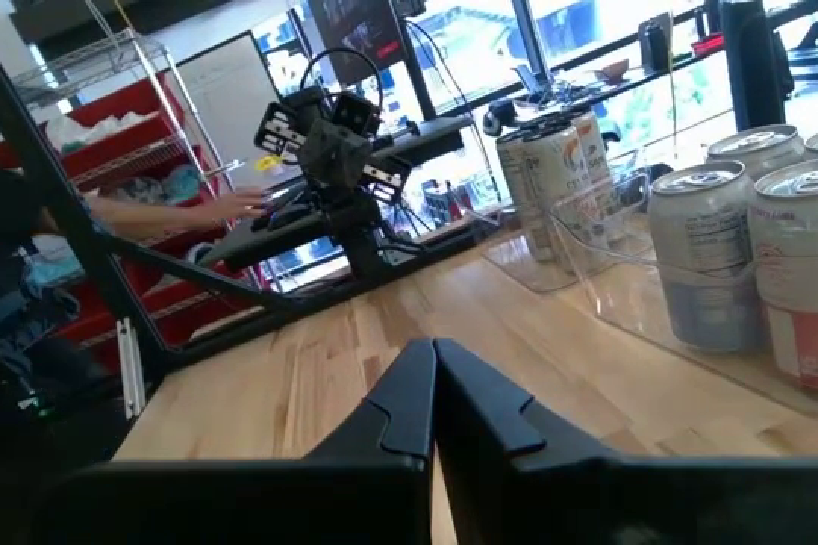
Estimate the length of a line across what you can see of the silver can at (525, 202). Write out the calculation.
True size ≈ 15.7 cm
Endpoints: (511, 133), (538, 261)
Apparent size = √((538 − 511)² + (261 − 133)²) = 131 px
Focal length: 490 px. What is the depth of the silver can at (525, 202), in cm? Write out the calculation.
Distance = focal length × true size / apparent size = 490 × 15.7 / 131 = 58.7 cm
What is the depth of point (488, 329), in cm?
51.3
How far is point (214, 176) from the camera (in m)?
2.454
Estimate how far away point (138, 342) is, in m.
0.741
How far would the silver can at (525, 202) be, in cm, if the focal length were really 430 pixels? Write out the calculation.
Distance = focal length × true size / apparent size = 430 × 15.7 / 131 = 51.5 cm
